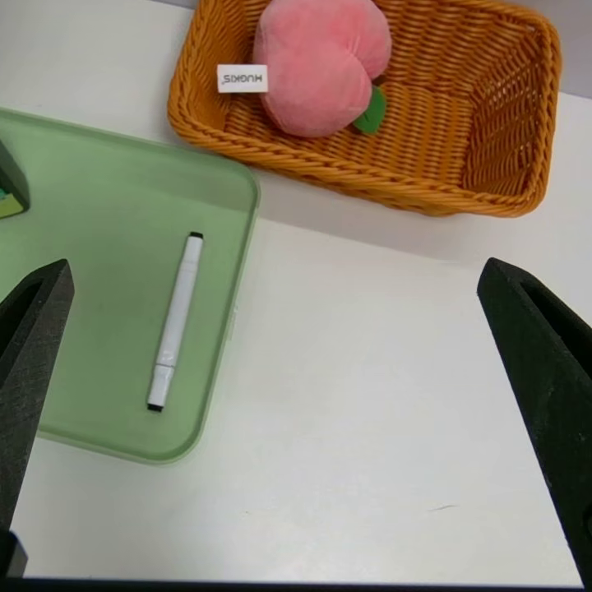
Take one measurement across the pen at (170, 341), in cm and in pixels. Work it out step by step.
Physical size: about 15.2 cm
Edge pixels: (153, 410), (198, 233)
Size in pixels = sqrt((198 - 153)^2 + (410 - 233)^2) = 183 px
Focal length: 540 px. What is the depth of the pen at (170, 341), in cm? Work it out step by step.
Depth = focal length * physical size / size in pixels = 540 * 15.2 / 183 = 44.9 cm
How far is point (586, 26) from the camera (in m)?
0.454
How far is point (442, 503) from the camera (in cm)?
41.6
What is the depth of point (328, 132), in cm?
45.6
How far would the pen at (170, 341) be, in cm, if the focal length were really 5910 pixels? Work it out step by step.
Depth = focal length * physical size / size in pixels = 5910 * 15.2 / 183 = 490.9 cm
